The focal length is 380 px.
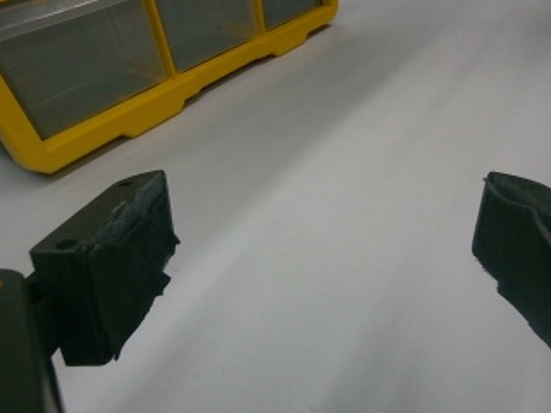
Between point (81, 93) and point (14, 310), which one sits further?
point (81, 93)

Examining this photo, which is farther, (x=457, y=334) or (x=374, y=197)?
(x=374, y=197)

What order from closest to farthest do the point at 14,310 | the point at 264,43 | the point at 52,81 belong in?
the point at 14,310 → the point at 52,81 → the point at 264,43

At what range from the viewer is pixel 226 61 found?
358mm

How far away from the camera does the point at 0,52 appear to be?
22.4cm

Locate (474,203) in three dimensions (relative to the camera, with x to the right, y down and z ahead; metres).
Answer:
(0.115, -0.001, 0.208)

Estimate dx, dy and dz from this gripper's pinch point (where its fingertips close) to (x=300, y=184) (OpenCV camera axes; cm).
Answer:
(0.5, -0.9, 13.2)

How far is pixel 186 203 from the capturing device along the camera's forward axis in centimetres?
23.9

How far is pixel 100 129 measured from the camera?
28.2 centimetres

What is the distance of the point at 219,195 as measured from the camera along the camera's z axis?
0.241 meters

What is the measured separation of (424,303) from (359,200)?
77 mm

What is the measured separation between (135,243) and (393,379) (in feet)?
0.367

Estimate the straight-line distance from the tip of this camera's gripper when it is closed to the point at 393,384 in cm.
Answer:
8.6

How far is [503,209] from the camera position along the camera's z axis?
7.9cm

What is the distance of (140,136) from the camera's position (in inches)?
12.15

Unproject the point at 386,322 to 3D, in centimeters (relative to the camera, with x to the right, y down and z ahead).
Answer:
(4.8, 5.1, 16.0)

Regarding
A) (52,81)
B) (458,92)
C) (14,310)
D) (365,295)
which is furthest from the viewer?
(458,92)

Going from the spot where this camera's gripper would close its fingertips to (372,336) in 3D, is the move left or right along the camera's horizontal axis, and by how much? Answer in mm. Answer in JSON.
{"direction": "right", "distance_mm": 29}

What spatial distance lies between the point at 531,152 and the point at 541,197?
0.201 meters

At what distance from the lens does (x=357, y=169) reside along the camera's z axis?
0.245 meters

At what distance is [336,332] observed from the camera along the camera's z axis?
0.522 feet

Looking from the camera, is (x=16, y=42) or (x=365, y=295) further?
(x=16, y=42)

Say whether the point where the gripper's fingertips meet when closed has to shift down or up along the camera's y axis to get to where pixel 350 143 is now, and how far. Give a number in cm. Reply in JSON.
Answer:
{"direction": "up", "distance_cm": 4.1}

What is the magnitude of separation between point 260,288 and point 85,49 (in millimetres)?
207

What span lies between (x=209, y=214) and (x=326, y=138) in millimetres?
108

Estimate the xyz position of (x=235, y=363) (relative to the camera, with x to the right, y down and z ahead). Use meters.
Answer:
(-0.016, 0.065, 0.155)

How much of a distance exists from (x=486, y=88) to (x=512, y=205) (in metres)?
0.287
